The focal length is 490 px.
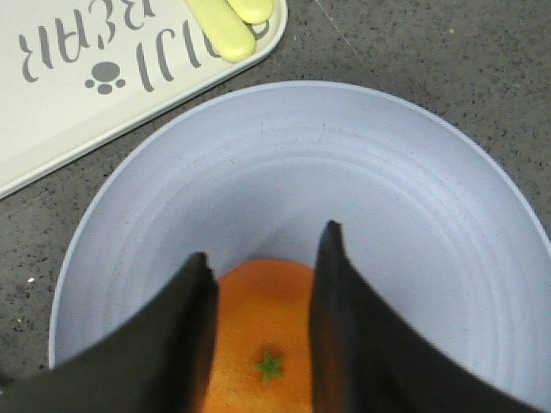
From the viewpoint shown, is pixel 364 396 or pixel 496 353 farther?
pixel 496 353

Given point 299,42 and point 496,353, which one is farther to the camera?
point 299,42

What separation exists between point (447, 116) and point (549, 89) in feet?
0.206

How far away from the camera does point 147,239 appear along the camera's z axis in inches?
9.47

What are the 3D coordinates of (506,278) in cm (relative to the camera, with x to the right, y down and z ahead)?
(11.0, 3.4, 23.9)

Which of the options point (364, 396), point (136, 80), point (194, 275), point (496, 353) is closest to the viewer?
point (364, 396)

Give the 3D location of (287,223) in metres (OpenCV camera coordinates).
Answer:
(0.006, 0.009, 0.254)

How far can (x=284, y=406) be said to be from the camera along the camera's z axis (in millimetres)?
180

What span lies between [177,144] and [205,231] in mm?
46

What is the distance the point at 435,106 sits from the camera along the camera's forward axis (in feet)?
0.903

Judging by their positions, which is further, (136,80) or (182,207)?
(136,80)

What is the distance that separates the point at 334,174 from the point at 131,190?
10.3cm

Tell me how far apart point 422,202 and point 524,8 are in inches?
5.64

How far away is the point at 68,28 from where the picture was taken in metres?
0.274

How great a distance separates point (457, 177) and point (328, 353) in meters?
0.166

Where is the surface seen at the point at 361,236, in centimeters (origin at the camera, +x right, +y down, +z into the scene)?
(4.4, 1.5, 25.3)

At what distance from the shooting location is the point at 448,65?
0.923 feet

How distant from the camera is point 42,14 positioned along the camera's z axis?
27.6 centimetres

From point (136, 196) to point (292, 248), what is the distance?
0.082 m

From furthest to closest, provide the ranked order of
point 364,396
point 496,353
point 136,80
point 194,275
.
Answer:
1. point 136,80
2. point 496,353
3. point 194,275
4. point 364,396

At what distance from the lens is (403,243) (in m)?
0.253

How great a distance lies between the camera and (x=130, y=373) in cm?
7.1

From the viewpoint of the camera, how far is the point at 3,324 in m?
0.238
